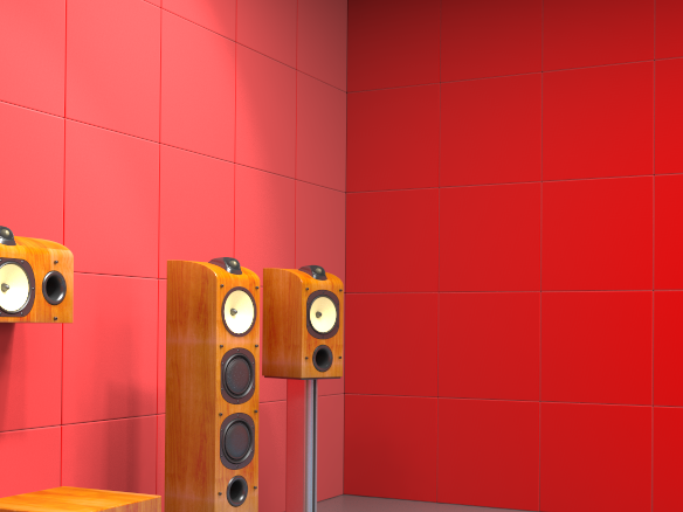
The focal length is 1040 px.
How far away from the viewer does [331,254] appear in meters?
5.04

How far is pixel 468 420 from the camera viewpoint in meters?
4.81

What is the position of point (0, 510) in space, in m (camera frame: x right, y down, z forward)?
(-0.86, 0.64, 2.60)

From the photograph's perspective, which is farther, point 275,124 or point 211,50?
point 275,124

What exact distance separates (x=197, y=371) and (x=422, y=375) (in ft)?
6.08

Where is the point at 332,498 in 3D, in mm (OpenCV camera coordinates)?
(-43, 1174, 4961)

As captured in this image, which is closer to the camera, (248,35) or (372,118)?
(248,35)

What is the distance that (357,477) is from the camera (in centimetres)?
505

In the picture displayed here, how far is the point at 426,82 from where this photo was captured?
5.03m

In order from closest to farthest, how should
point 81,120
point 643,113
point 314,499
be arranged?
point 81,120
point 314,499
point 643,113

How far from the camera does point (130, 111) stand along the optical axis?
3720mm

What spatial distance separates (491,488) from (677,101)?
1907 millimetres

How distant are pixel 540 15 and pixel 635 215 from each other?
40.3 inches

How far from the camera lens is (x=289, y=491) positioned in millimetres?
3838

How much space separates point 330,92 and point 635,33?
1.44 m

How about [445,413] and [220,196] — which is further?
[445,413]

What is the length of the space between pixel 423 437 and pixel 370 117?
159 centimetres

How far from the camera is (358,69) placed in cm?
520

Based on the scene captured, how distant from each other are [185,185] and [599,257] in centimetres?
185

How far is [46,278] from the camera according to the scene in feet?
9.80

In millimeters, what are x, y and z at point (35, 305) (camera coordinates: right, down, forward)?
(-867, 142, 2952)

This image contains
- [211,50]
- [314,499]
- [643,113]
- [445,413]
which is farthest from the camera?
[445,413]

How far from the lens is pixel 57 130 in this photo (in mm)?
3391
